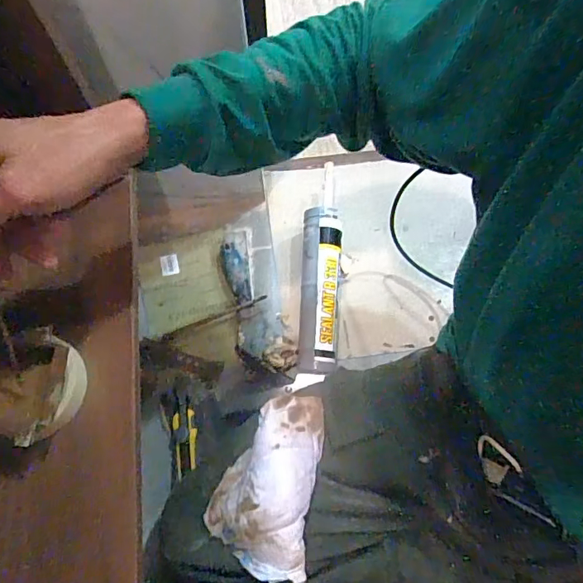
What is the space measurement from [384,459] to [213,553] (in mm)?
205

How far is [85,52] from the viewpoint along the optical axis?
465 millimetres

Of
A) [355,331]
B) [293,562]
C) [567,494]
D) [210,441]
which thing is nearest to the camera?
[567,494]

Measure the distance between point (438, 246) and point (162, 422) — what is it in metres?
0.472

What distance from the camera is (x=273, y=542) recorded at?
455 mm

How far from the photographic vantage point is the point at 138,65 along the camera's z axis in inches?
19.36

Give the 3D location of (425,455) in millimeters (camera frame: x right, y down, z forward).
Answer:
(135, 166, 482)

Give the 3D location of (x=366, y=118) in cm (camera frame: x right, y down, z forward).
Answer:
(6.1, -14.0, 39.3)

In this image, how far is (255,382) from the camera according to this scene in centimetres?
66.6

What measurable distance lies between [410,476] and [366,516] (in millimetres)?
64

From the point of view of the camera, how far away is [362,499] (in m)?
0.496

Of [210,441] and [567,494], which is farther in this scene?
[210,441]

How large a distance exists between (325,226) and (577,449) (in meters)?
0.407

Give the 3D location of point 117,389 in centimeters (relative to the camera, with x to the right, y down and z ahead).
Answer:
(-22.9, 13.0, 63.3)

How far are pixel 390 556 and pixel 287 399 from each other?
205 mm

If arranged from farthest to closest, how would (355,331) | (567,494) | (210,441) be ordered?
1. (355,331)
2. (210,441)
3. (567,494)

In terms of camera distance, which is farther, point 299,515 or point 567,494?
point 299,515

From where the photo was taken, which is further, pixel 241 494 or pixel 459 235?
pixel 459 235

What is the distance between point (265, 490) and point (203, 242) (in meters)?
0.397

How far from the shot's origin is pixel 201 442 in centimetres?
61.9

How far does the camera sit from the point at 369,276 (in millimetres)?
713

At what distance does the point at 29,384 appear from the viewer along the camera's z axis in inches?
15.83

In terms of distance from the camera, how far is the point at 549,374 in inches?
15.85
